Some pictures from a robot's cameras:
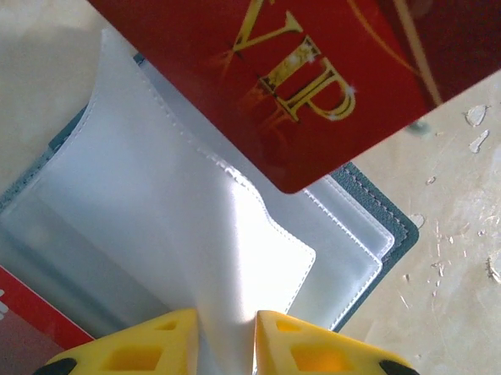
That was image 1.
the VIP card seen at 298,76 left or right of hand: Right
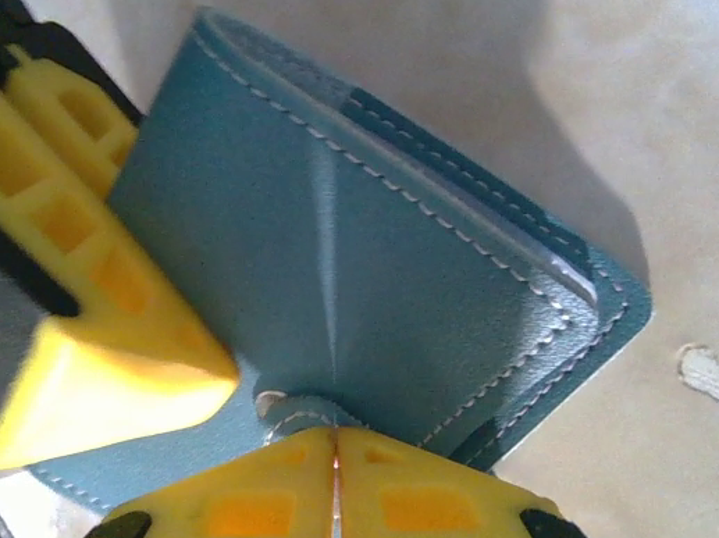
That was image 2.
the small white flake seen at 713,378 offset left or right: 5.3 cm right
